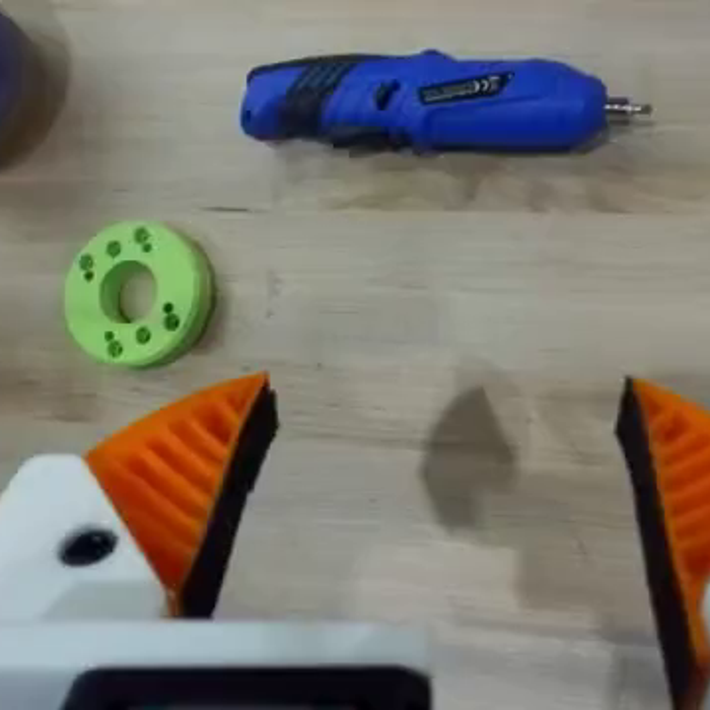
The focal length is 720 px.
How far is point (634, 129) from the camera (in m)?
0.403
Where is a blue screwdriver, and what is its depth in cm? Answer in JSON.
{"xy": [423, 103], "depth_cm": 38.5}
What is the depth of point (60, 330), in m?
0.457
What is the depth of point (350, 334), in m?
0.419
